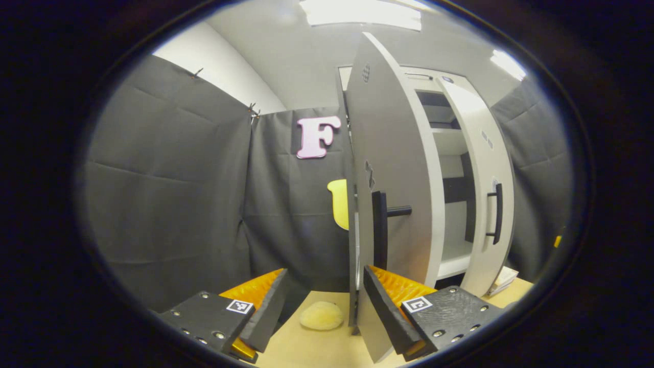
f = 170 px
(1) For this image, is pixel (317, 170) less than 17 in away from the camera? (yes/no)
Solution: No
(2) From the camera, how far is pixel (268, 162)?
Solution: 39.3 in
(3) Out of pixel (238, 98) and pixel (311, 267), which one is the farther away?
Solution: Pixel (238, 98)
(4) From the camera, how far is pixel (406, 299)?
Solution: 2.8 in
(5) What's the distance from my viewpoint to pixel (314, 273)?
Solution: 33.5 in
